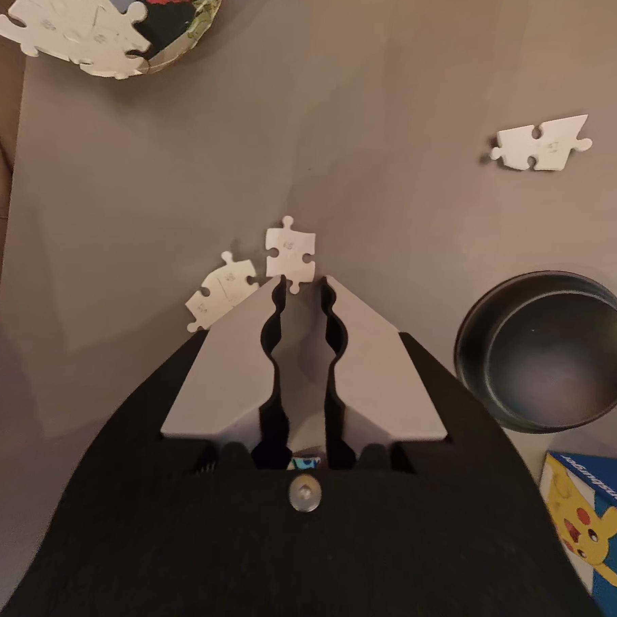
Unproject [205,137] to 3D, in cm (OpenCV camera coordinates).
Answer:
(-5.7, -9.4, 14.9)

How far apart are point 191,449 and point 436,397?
2.41 inches

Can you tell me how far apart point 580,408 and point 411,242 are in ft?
0.40

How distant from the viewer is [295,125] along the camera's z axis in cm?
14.6

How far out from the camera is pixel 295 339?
0.530 feet

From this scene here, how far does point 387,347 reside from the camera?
0.09m

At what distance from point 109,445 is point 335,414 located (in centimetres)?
5.4

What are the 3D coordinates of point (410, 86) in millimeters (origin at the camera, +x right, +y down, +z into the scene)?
(52, -114, 140)

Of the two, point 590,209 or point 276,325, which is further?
point 590,209

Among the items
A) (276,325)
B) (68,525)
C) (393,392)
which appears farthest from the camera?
(276,325)

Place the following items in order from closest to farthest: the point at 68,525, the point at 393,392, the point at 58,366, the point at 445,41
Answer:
the point at 68,525
the point at 393,392
the point at 445,41
the point at 58,366

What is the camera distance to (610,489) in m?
0.13

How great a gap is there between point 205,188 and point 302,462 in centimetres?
17.0

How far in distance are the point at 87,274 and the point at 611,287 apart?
29.4 cm

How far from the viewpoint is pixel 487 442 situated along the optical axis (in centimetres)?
6.3

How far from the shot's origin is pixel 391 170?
0.480 ft

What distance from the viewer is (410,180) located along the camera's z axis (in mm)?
146

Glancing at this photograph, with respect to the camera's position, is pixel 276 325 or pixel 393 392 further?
pixel 276 325

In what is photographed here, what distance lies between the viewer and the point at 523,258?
0.15 meters

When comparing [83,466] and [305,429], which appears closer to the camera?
[83,466]

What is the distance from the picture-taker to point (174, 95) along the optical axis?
14.6cm

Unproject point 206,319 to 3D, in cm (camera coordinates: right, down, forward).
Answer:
(-6.0, 0.7, 16.0)

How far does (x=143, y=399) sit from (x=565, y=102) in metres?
0.22
